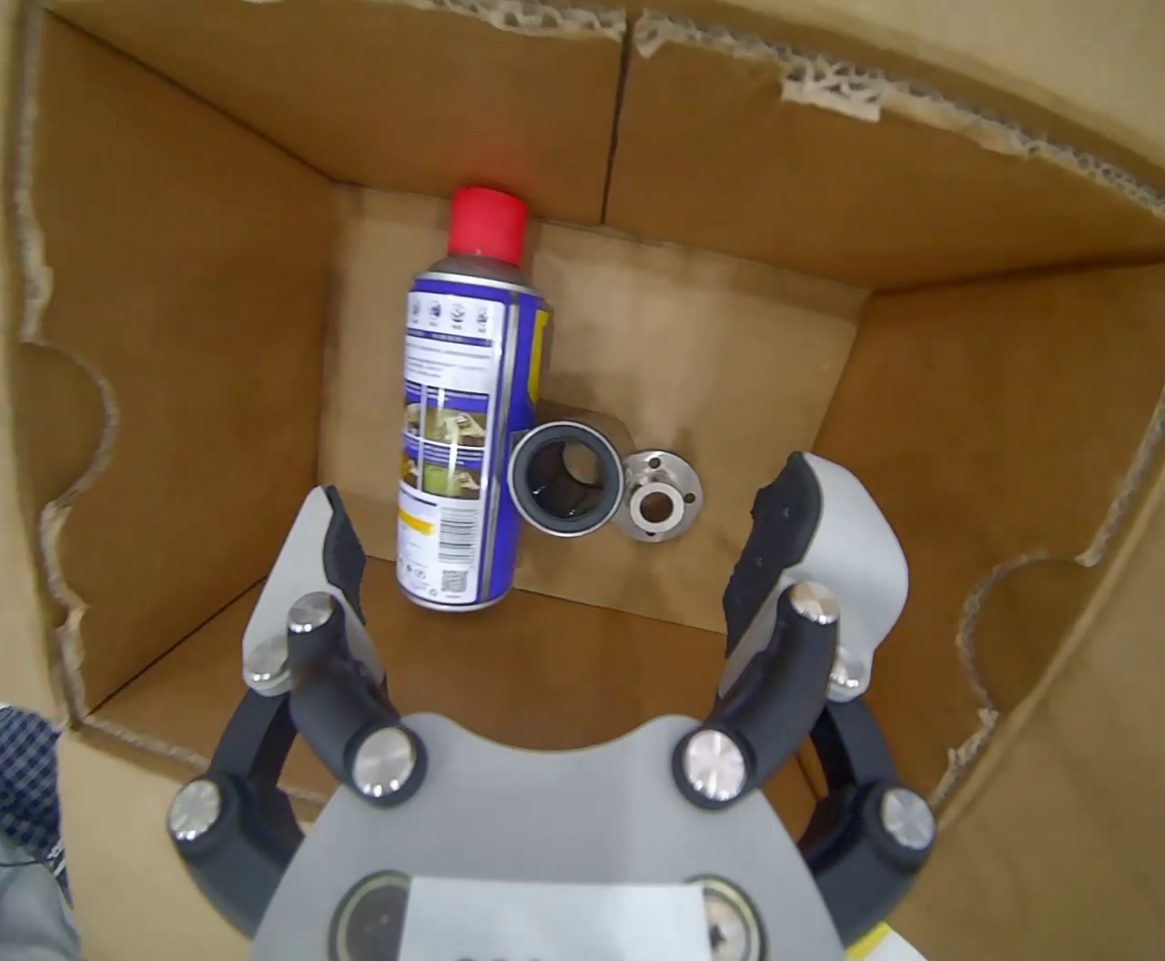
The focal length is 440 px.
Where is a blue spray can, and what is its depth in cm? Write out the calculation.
Location: (458, 426)
Edges: (437, 610), (494, 191)
Size in pixels = √((494 - 437)² + (610 - 191)²) = 423 px
Real size ≈ 18.9 cm
Distance from the camera = focal length × real size / size in pixels = 440 × 18.9 / 423 = 19.7 cm
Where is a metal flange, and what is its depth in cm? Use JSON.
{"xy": [661, 498], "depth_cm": 24.3}
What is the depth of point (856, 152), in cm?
10.2
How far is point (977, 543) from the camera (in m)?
0.142
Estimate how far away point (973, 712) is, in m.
0.129
